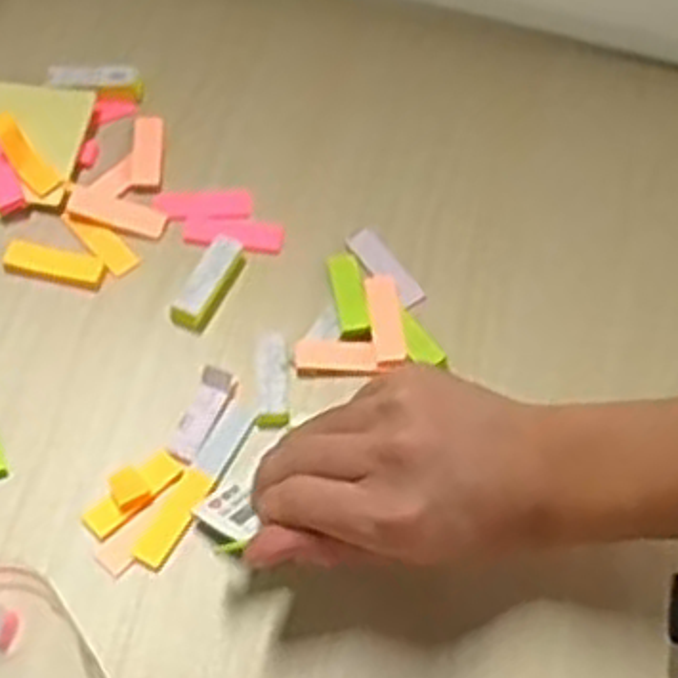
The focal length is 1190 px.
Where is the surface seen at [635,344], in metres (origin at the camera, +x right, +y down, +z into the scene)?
(0.145, 0.004, 0.589)

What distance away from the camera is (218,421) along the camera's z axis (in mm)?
560

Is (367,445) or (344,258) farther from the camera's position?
(344,258)

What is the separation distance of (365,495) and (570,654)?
13.0cm

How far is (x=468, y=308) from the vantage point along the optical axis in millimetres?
606

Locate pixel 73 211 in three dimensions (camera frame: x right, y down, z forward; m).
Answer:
(-0.138, -0.065, 0.625)

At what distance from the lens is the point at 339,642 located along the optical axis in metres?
0.51

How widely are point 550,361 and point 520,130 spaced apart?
153mm

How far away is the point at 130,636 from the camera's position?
0.50 meters

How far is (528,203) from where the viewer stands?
64.9cm

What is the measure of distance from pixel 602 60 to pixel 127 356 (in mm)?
320

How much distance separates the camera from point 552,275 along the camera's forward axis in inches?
24.65

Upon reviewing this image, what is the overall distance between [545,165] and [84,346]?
0.27 m

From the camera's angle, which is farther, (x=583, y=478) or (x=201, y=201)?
(x=201, y=201)

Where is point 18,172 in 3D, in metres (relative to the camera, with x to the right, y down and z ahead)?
(-0.167, -0.085, 0.628)

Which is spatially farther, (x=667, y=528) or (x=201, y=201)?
(x=201, y=201)

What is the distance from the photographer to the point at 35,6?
71.6 centimetres

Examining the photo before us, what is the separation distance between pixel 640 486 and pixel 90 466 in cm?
24.9

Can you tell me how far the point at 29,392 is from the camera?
22.49 inches

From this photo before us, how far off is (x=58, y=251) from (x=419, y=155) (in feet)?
0.66

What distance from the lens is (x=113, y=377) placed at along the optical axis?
576 millimetres
